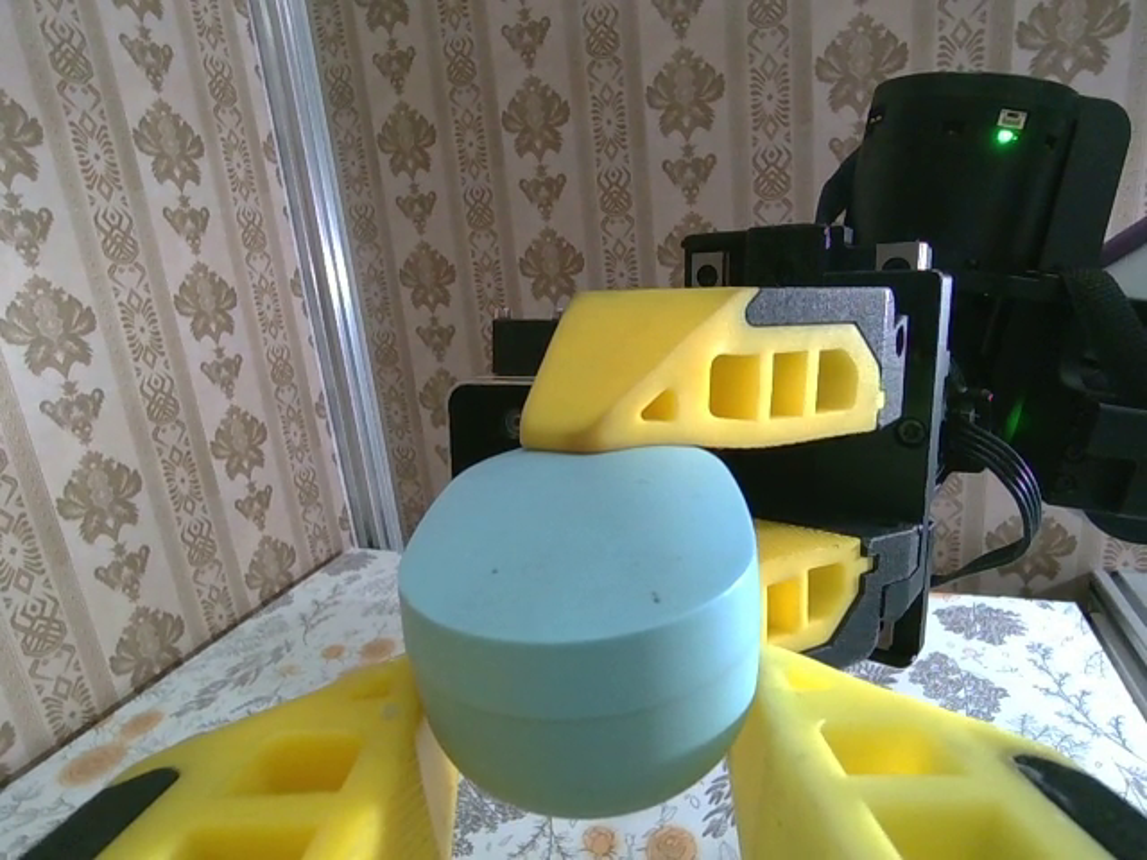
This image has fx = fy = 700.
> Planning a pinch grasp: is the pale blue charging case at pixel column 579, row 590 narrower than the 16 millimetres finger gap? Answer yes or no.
no
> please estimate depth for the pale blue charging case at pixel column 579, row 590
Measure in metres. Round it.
0.07 metres
